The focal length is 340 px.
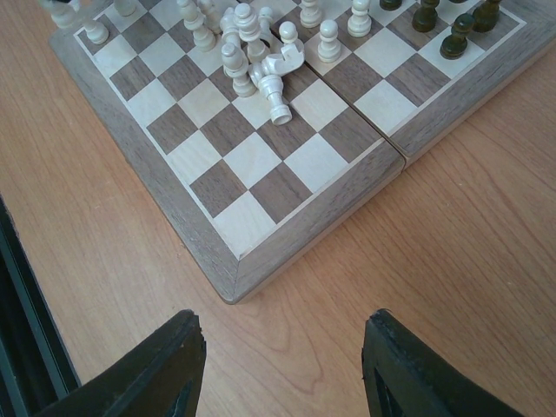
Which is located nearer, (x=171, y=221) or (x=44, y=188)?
(x=171, y=221)

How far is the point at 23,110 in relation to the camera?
312 millimetres

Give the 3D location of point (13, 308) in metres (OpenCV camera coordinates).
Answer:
(-0.211, 0.081, 0.269)

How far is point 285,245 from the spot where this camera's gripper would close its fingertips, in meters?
0.12

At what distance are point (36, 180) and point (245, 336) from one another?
0.22 metres

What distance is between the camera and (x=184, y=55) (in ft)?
0.86

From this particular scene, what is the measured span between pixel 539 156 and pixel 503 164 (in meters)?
0.02

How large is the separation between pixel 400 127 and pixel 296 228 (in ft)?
0.30

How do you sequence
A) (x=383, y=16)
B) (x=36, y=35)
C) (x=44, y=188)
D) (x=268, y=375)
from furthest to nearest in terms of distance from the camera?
(x=36, y=35)
(x=44, y=188)
(x=383, y=16)
(x=268, y=375)

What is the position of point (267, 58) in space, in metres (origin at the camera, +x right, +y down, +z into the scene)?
(-0.008, -0.100, 0.227)

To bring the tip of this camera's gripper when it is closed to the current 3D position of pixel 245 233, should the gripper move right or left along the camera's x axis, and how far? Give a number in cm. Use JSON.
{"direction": "left", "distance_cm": 2.2}

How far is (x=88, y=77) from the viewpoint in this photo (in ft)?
0.90

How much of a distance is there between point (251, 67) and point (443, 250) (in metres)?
0.18

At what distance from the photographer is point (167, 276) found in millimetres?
245

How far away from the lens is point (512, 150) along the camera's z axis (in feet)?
0.74

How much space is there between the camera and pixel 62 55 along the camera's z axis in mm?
287

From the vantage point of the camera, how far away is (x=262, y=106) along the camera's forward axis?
23.8 centimetres

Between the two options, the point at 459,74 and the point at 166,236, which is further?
the point at 166,236

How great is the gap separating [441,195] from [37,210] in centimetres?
31.4

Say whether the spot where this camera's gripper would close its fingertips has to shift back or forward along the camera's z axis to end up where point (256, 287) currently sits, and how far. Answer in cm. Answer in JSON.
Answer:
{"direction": "forward", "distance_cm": 11.5}

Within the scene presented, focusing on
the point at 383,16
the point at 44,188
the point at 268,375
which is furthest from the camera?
the point at 44,188

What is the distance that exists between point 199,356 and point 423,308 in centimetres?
16.6

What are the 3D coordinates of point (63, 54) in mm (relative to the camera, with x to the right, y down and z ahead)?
(-183, -131, 287)

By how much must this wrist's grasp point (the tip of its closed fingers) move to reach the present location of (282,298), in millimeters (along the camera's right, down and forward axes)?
(2, 27, 132)

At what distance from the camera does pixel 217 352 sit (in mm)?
225

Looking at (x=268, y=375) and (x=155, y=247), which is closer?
(x=268, y=375)

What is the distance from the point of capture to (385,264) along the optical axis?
0.22 metres
